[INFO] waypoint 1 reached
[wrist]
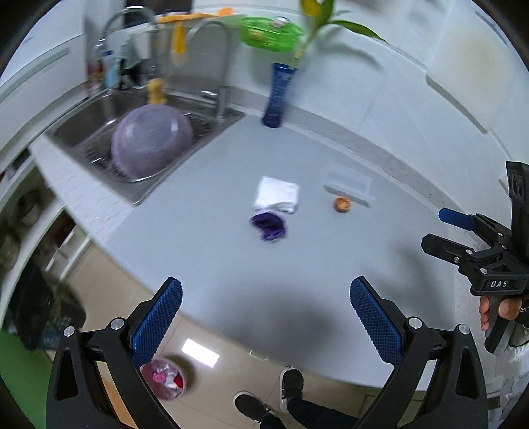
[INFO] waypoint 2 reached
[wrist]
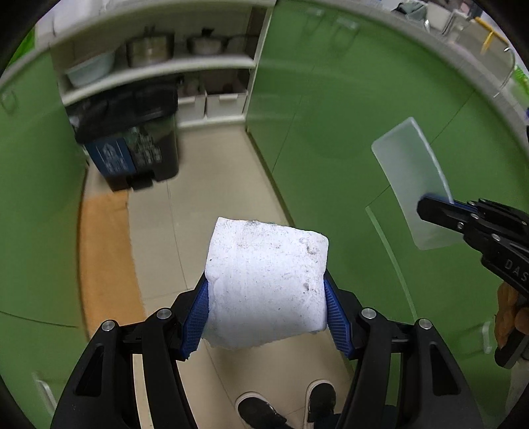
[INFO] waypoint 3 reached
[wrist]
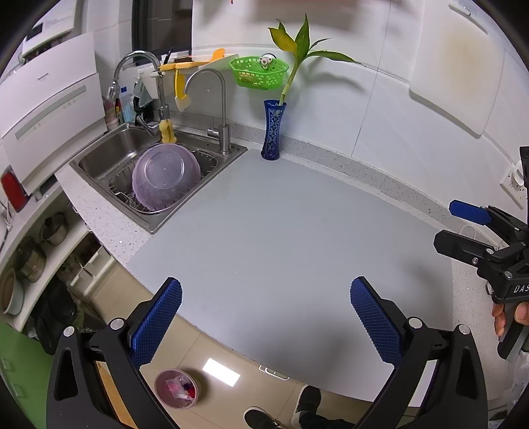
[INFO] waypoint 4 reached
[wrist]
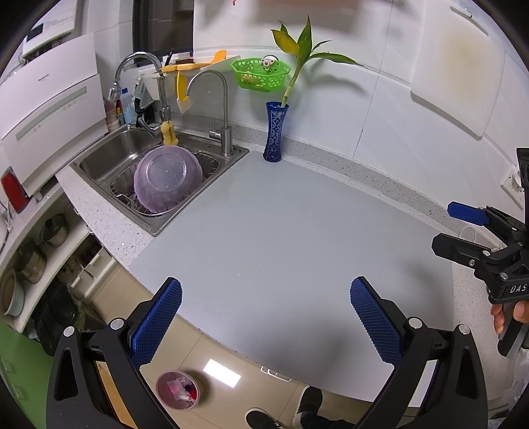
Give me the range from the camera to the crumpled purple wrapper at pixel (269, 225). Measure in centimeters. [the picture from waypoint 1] 30.0 centimetres
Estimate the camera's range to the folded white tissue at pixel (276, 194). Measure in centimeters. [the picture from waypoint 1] 33.0 centimetres
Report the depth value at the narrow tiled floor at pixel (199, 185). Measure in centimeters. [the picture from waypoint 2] 85.9 centimetres
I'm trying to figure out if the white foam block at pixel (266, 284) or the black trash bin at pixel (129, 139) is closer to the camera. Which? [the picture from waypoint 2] the white foam block
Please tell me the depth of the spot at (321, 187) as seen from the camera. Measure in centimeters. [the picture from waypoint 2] 58.1 centimetres
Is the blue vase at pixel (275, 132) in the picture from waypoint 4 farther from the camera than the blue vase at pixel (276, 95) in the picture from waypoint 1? yes
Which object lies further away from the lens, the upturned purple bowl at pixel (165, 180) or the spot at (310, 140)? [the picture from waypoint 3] the spot at (310, 140)
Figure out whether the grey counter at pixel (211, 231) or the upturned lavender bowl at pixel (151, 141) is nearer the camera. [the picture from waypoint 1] the grey counter
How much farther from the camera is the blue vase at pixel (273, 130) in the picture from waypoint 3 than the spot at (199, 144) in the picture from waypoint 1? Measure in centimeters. 11.3 centimetres
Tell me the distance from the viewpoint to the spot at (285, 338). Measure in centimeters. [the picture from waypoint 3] 28.1 centimetres
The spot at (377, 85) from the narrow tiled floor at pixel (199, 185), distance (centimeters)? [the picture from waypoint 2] 78.1 centimetres
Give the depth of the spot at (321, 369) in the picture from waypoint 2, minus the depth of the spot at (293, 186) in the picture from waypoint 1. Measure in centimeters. 24.7 centimetres
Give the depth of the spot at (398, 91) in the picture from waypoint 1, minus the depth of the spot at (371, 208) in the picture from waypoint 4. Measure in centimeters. -15.6 centimetres
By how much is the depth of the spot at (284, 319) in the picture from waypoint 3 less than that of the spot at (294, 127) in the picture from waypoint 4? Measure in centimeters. 25.6 centimetres
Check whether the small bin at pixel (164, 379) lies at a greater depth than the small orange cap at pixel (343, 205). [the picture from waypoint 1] yes
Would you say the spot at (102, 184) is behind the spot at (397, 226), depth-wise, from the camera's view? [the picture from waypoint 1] no
